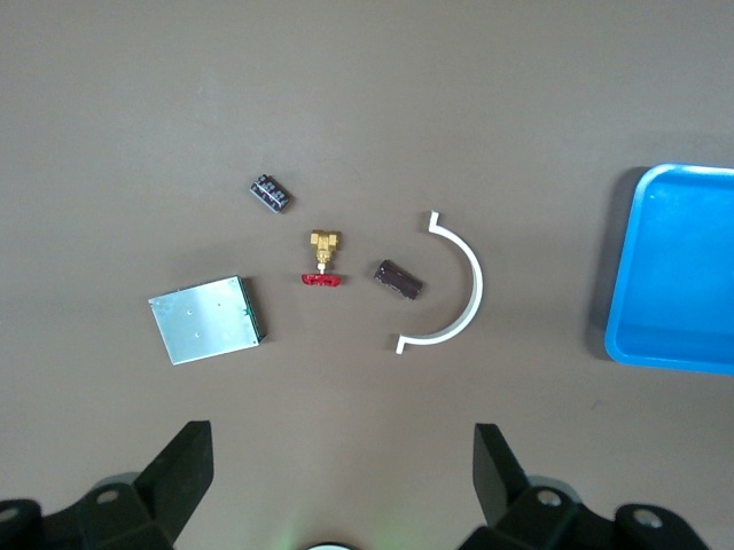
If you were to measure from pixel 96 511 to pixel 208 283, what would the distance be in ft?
1.716

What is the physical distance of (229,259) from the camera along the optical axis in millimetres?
619

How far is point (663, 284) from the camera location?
1.952 ft

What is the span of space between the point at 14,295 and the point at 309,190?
0.463 meters

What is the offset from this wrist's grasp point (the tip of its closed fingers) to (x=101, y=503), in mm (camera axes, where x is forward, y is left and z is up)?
(-63, 52, 11)

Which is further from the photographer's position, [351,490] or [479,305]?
[351,490]

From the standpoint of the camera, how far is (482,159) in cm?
57.6

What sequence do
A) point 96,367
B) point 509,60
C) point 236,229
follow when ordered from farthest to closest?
1. point 96,367
2. point 236,229
3. point 509,60

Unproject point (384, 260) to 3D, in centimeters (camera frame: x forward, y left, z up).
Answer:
(60.8, -1.9, 2.6)

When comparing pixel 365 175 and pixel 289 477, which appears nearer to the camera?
pixel 365 175

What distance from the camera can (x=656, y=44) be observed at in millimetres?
539

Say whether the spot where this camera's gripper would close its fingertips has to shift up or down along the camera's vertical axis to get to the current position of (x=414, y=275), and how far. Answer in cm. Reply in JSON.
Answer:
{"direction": "up", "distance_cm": 6.8}

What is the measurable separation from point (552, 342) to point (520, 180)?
0.229m

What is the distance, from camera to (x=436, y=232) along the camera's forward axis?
0.574m

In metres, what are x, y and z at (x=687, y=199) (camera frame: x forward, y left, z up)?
(0.571, -0.411, 0.104)

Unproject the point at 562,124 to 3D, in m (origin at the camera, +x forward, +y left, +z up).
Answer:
(0.563, -0.244, 0.198)

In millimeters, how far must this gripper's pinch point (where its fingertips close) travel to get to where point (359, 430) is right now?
525

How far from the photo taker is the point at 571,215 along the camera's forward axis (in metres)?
0.585

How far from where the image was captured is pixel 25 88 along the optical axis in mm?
584

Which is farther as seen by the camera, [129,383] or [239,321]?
[129,383]

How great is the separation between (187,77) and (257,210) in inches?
7.50

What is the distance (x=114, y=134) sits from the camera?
0.591 m

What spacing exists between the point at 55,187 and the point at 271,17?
1.228ft

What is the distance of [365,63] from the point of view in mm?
559

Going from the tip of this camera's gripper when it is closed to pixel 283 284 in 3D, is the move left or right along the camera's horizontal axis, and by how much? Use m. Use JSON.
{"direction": "left", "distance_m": 0.111}

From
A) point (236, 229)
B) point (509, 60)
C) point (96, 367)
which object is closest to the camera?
point (509, 60)

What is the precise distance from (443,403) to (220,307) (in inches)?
13.51
